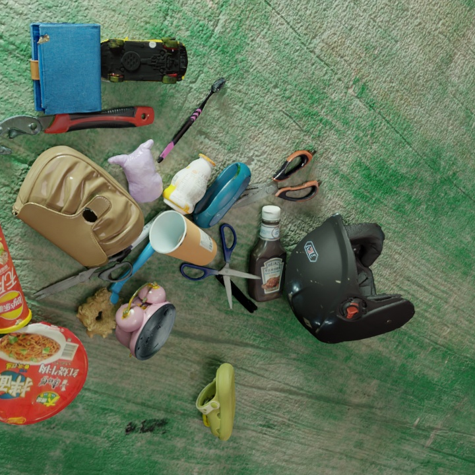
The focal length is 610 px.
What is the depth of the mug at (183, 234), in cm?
109.4
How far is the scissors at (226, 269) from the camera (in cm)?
118.0
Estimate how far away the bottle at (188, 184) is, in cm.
107.4
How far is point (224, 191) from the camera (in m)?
1.077
